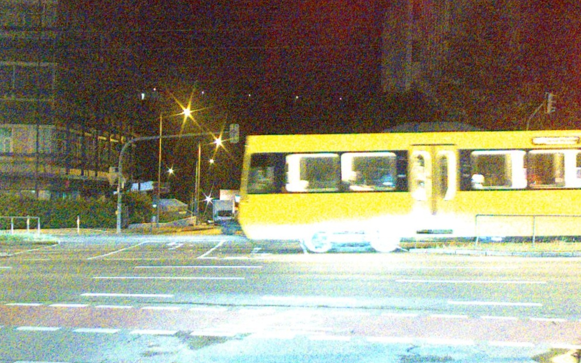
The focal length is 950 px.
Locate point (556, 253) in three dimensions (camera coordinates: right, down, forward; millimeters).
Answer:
(6999, 1797, 24484)

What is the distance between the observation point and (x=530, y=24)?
63298 millimetres

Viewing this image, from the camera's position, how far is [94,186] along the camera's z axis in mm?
72124

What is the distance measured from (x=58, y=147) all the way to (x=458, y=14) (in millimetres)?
28165

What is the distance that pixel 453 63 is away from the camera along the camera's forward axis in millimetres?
55883

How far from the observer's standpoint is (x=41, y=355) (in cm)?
976

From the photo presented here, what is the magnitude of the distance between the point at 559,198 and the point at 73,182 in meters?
45.6

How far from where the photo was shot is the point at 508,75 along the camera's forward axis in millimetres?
54263

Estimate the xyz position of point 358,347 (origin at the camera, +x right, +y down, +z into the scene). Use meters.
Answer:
(0.77, 1.77, 10.51)

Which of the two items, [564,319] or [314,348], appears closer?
[314,348]

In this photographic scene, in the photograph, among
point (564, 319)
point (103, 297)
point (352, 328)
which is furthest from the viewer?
point (103, 297)

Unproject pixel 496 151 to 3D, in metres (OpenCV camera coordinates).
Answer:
(6.12, -0.86, 27.73)

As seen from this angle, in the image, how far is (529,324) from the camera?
12639 millimetres

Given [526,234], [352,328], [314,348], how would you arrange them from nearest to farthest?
[314,348] < [352,328] < [526,234]

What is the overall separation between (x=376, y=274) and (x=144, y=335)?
32.1ft

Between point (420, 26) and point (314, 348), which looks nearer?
point (314, 348)

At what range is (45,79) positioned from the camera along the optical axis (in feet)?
204

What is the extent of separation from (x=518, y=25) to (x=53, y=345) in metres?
58.5

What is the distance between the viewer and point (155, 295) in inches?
638

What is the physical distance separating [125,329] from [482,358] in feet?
14.6

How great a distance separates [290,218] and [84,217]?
3266cm

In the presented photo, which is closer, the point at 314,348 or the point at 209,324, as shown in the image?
the point at 314,348

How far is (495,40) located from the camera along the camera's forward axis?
55.3m
